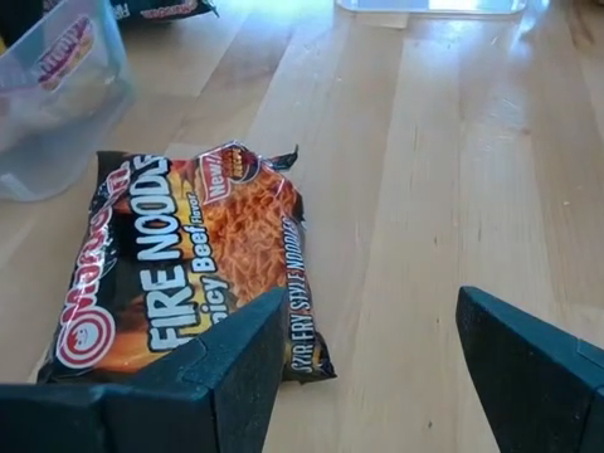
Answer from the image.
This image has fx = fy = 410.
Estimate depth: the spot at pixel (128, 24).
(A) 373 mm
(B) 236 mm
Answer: A
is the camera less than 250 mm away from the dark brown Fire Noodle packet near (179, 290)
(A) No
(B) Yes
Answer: B
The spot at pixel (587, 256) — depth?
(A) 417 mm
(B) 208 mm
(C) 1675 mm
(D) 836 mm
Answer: B
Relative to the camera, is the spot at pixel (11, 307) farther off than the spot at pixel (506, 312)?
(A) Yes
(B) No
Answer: A
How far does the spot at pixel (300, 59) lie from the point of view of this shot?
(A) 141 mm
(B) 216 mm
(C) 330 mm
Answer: C
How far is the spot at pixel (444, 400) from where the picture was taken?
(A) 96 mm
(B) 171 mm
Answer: B
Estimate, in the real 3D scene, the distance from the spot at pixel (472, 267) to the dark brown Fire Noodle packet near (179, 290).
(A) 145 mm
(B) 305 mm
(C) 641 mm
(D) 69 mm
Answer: A
